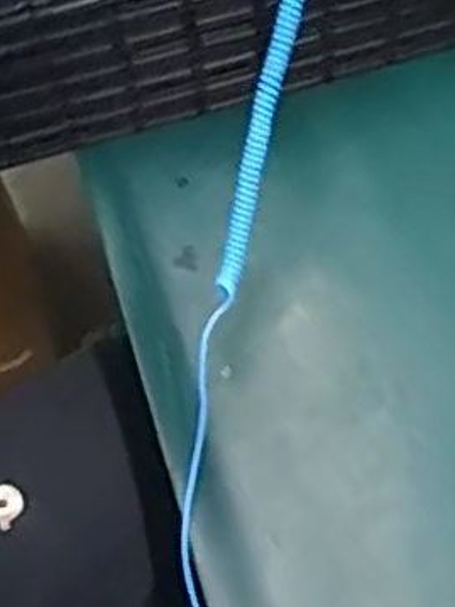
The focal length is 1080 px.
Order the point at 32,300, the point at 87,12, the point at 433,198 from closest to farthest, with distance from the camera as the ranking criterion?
the point at 87,12 → the point at 433,198 → the point at 32,300

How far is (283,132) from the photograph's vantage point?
47.0 centimetres

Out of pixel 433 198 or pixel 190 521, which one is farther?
pixel 433 198

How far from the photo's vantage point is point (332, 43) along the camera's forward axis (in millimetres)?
473

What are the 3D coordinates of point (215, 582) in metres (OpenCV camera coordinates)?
(-0.004, 0.103, 0.413)

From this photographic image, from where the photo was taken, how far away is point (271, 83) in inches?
15.78

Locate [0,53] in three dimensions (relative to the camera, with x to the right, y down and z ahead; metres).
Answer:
(-0.089, -0.098, 0.414)

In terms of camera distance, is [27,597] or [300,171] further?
[27,597]

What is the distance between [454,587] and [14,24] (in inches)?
10.40

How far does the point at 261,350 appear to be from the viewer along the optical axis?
0.446m

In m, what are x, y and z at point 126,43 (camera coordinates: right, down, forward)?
(-0.041, -0.106, 0.431)

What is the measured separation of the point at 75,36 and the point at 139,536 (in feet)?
0.876

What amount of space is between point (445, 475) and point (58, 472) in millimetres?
226

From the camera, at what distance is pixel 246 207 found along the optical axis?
1.327 ft

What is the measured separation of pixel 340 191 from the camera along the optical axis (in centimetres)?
46.4

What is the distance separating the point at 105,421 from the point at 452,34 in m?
0.263

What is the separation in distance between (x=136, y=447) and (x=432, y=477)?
201mm

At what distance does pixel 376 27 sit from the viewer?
0.472 meters

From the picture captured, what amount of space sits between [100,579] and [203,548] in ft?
0.515

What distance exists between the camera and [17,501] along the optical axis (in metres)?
0.559

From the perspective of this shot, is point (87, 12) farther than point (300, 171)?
No

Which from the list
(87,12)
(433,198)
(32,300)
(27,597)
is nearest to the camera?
(87,12)

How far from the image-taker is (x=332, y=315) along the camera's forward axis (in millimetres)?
450
